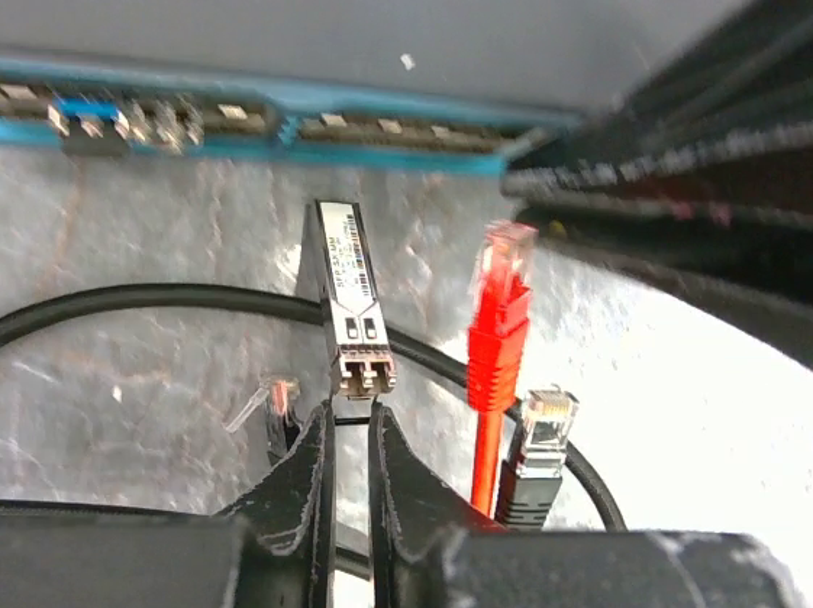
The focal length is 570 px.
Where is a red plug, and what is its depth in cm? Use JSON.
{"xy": [500, 324], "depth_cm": 12.3}
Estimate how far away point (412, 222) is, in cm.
16.9
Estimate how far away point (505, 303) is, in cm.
12.1
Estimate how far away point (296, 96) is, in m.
0.115
